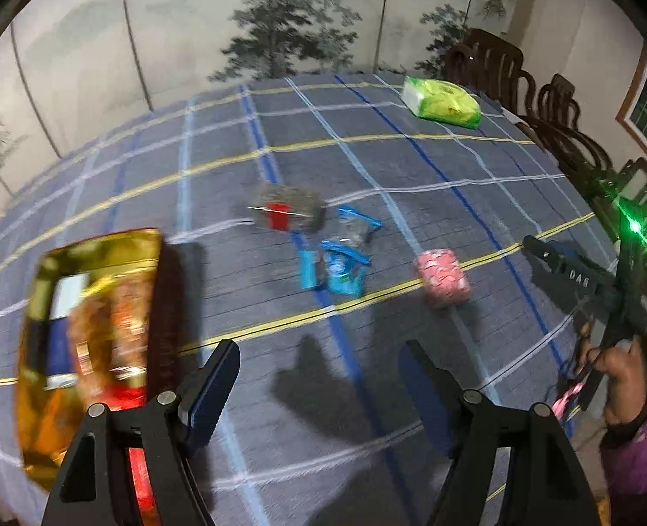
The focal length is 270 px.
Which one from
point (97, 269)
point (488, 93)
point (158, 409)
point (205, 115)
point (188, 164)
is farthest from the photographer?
point (488, 93)

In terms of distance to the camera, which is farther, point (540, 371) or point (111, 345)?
point (540, 371)

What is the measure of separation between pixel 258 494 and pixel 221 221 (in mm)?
243

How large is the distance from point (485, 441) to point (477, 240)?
0.828 ft

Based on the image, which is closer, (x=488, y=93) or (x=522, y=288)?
(x=522, y=288)

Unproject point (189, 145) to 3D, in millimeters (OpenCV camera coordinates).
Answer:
(-193, -172, 324)

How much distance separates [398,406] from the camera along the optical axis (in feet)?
0.557

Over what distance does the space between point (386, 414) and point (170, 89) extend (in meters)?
1.144

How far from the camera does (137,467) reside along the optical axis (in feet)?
0.371

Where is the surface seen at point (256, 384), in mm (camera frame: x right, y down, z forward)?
(-48, 87, 174)

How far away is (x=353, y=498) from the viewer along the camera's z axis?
0.430 ft

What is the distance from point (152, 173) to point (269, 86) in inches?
11.94

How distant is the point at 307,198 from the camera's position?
0.236 meters

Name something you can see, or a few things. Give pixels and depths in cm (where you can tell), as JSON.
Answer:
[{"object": "red label", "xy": [285, 212], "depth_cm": 22.6}, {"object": "blue-grey checked tablecloth", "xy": [408, 175], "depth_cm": 30.3}, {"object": "pink patterned packet", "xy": [442, 277], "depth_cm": 20.1}, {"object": "gold metal tray", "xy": [41, 278]}]

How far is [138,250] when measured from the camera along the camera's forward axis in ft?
0.666

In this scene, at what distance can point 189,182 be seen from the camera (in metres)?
0.281

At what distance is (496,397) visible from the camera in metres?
0.171

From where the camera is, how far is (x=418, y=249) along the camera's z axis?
244 mm
